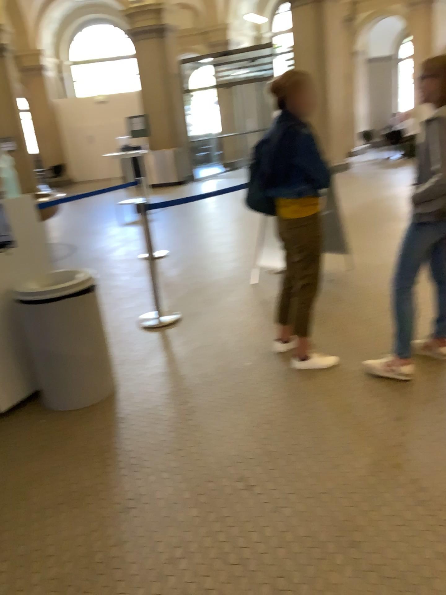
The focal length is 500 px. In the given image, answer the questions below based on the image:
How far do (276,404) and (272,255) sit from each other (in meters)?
2.50

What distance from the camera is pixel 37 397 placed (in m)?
3.04

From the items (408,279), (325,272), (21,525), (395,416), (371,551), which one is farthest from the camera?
(325,272)

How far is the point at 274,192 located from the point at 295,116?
420mm

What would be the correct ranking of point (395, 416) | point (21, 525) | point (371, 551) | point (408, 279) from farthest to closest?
point (408, 279) → point (395, 416) → point (21, 525) → point (371, 551)

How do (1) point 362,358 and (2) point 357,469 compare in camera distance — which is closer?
(2) point 357,469

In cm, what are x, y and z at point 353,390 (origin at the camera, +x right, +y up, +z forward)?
(70, -52, 271)

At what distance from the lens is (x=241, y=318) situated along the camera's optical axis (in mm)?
3906

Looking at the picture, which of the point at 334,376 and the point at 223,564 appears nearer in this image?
the point at 223,564

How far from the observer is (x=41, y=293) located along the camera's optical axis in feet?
8.79

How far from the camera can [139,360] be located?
339 centimetres

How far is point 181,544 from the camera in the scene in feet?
6.01

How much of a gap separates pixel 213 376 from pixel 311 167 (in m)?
1.35

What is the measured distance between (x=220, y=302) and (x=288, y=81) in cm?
212

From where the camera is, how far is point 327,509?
6.30 ft

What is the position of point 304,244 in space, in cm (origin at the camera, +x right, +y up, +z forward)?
(46, 29, 283)

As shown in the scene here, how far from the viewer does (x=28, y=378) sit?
300cm

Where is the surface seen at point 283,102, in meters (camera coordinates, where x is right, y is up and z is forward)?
(0.31, 1.01, 2.60)

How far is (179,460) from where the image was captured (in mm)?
2309

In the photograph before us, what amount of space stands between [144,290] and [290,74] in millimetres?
2666

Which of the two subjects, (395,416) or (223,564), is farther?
(395,416)

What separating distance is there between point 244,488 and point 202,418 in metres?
0.59

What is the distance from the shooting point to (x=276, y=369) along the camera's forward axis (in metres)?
3.03
